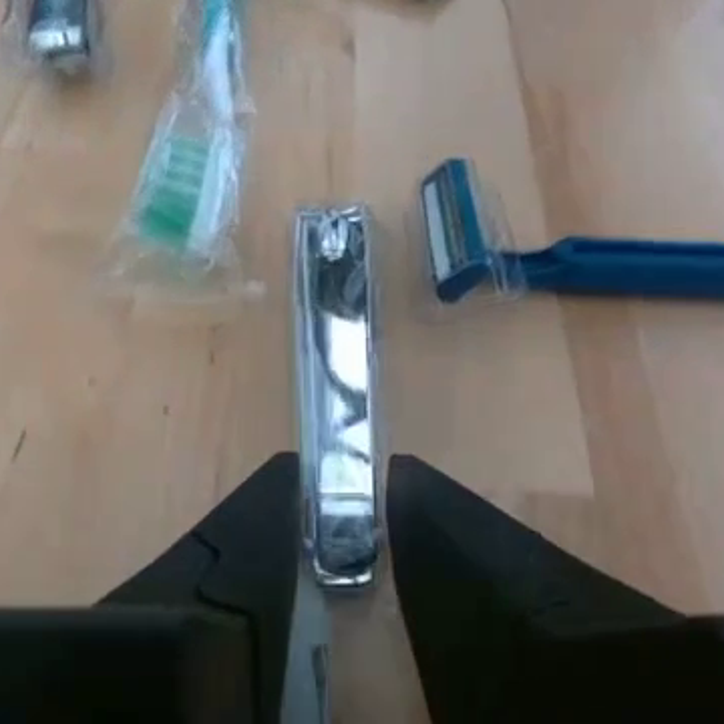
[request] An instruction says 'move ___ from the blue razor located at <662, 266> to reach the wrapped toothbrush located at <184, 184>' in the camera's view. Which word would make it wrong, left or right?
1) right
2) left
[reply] 1)
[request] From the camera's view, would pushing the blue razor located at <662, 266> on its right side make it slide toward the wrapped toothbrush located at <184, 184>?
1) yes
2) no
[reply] 1)
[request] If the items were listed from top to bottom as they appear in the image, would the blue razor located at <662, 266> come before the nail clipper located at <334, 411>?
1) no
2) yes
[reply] 2)
